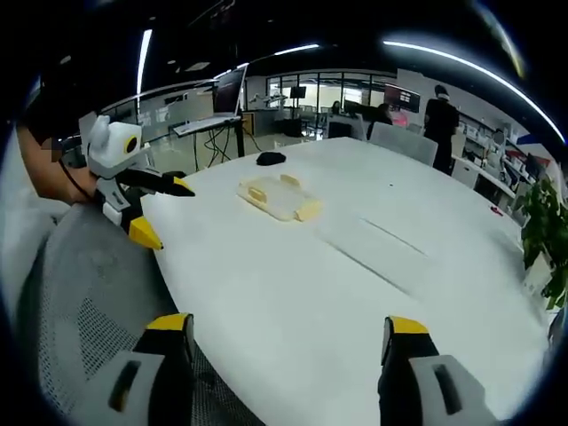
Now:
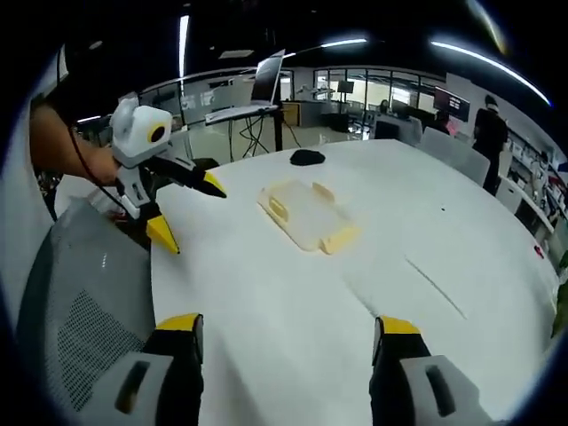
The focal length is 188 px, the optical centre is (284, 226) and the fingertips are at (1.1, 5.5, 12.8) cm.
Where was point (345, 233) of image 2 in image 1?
[313, 206]
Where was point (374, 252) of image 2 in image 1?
[338, 217]
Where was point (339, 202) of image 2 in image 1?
[304, 187]
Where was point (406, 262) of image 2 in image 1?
[366, 223]
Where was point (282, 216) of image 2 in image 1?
[261, 200]
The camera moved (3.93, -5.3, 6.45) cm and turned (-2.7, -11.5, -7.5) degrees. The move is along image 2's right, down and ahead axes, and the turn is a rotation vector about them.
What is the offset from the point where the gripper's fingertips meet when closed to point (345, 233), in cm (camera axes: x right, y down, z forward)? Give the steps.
Match in image 1: (313, 206)
Lens distortion: small
Corrected for the turn = (313, 206) rotated by (2.7, 11.5, 7.5) degrees = (357, 202)
Parallax in y = 202 - 233 = -31 px
Pixels from centre = 202 - 226 = -24 px
Depth = (focal length * move down - pixels from centre * move ahead) / parallax = (188 * (-5.3) - (-24) * 6.45) / (-31) = (-996.4 - (-154.8)) / (-31) = -841.6 / (-31) = 27.1 cm
Right of the camera: about 9.0 cm
Down from the camera: about 1.0 cm
From the fingertips = (right, down, depth) - fingertips = (9.0, 1.0, 27.1) - (1.1, 5.5, 12.8) = (7.9, -4.5, 14.3) cm
Between the fingers? no
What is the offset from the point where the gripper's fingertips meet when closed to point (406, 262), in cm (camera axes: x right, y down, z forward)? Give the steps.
Match in image 1: (366, 223)
Lens distortion: too large to triangulate
Depth by eye: about 23.2 cm
Right of the camera: about 17.9 cm
Down from the camera: about 5.3 cm
From the fingertips = (right, down, depth) - fingertips = (17.9, 5.3, 23.2) - (1.1, 5.5, 12.8) = (16.8, -0.2, 10.4) cm
Between the fingers? no
